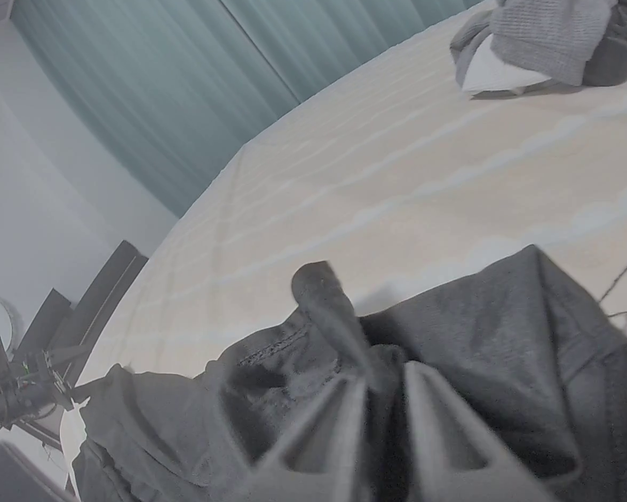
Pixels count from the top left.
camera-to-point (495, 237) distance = 12.3 centimeters
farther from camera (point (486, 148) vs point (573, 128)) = point (486, 148)
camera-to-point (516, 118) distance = 16.2 centimeters
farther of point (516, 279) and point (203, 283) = point (203, 283)
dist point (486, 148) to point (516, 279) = 12.4 centimeters
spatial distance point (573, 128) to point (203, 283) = 42.8 centimeters
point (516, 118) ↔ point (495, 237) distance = 12.2 centimeters
